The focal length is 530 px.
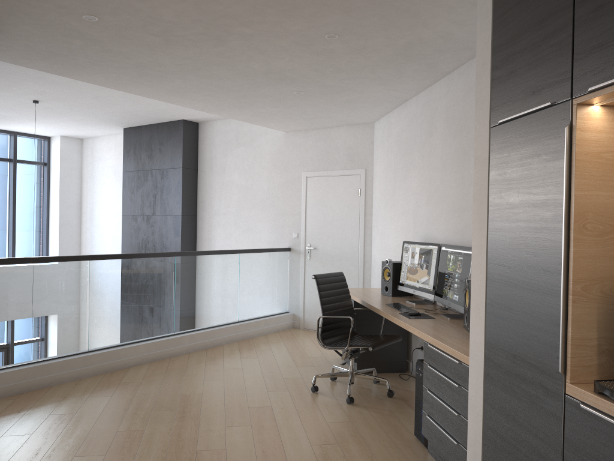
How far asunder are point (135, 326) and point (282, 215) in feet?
9.08

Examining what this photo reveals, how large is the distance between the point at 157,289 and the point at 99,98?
290 cm

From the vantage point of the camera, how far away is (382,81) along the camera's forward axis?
15.5ft

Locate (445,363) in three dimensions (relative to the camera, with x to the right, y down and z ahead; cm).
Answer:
(79, 75, 301)

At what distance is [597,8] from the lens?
1.84 m

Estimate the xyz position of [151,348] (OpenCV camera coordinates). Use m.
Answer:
(-1.57, 1.19, 5.38)

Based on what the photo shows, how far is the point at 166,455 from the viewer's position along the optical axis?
3.22 metres

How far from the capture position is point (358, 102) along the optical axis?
5524 millimetres

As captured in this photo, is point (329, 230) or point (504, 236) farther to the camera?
point (329, 230)

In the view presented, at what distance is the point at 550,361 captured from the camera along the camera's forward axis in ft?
6.78

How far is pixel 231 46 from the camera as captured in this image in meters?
3.86

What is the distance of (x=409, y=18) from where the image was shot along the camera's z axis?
3.28m

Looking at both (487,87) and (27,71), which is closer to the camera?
(487,87)

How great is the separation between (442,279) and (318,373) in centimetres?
165

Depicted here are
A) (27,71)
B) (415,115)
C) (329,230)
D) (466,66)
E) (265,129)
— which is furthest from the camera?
(265,129)

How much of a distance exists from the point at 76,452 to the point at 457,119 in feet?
11.8

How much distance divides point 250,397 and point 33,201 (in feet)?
25.0

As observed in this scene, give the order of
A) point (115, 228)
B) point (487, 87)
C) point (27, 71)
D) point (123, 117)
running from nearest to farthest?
point (487, 87) < point (27, 71) < point (123, 117) < point (115, 228)

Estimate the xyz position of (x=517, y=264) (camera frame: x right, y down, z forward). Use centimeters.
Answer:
(91, 15, 230)

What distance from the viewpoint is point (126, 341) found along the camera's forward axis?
524 centimetres

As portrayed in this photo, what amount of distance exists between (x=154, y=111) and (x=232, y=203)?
1.72m

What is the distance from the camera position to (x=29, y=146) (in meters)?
9.95

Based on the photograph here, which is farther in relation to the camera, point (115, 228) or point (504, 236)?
point (115, 228)
